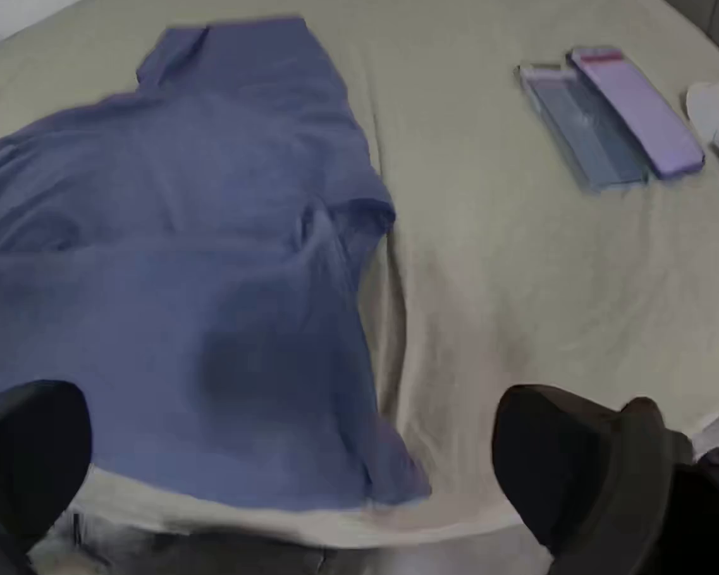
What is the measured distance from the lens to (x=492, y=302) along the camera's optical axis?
0.640ft

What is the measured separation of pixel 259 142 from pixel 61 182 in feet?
0.633

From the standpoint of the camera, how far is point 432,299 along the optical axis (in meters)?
0.196

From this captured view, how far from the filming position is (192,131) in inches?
9.82

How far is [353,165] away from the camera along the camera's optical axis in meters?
0.228

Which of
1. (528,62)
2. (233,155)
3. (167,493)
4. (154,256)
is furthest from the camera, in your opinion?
(528,62)

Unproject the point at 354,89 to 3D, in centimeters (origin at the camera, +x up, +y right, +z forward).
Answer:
(16.1, 0.0, 26.5)

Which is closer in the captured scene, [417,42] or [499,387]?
[499,387]

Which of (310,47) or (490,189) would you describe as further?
(310,47)

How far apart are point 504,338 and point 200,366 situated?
6.66 inches

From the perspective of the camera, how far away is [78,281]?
0.209 m

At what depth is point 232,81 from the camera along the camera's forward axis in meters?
0.275

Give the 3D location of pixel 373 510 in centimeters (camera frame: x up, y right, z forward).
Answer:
(-11.2, 1.1, 16.1)

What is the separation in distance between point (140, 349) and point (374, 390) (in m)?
0.143

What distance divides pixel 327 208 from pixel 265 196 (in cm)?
4.3

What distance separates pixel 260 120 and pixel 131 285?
0.521ft

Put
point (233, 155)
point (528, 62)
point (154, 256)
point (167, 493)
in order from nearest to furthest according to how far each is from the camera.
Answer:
point (167, 493)
point (154, 256)
point (233, 155)
point (528, 62)

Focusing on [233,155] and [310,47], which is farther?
[310,47]

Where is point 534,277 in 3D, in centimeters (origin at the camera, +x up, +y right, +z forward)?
(0.2, 10.3, 19.9)

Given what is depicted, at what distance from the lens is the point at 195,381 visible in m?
0.190

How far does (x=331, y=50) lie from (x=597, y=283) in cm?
29.9

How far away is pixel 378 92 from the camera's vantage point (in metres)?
0.262

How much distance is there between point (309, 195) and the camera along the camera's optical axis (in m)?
0.220
